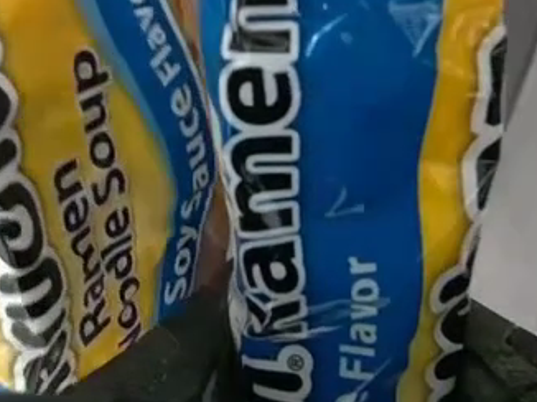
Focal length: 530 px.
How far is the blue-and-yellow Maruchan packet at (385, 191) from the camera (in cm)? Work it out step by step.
True size ≈ 3.1 cm
Edge pixels: (226, 191), (488, 191)
Size in pixels = 488 - 226 = 262 px
Distance = focal length · true size / size in pixels = 530 · 3.1 / 262 = 6.3 cm
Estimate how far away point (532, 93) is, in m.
0.178
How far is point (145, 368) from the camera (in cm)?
6.3
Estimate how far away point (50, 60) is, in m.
0.077
